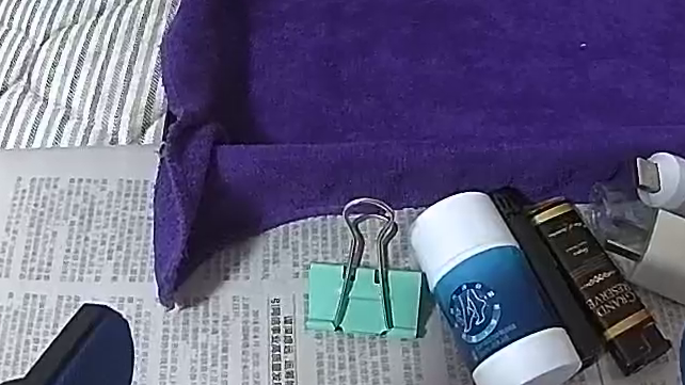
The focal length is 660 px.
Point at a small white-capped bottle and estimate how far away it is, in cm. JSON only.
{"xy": [675, 257], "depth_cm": 23.5}
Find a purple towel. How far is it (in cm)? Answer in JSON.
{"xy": [474, 21], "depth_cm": 34.5}
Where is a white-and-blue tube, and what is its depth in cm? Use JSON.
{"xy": [497, 299], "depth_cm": 21.4}
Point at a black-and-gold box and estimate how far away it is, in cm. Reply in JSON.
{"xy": [595, 278], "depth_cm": 24.3}
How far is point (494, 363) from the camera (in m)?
0.20
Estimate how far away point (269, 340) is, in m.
0.23
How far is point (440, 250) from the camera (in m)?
0.23
